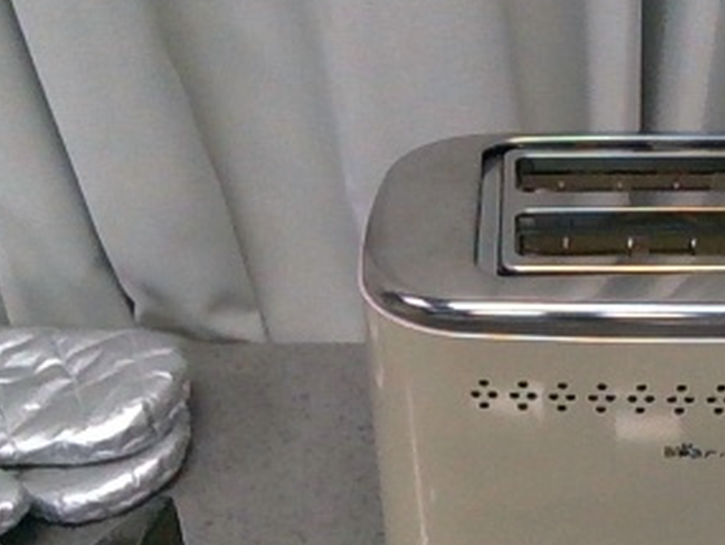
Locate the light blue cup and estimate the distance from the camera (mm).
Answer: not found
Give the pixel coordinates of the toaster.
Answer: (x=700, y=411)
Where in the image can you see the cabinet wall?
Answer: cabinet wall not found
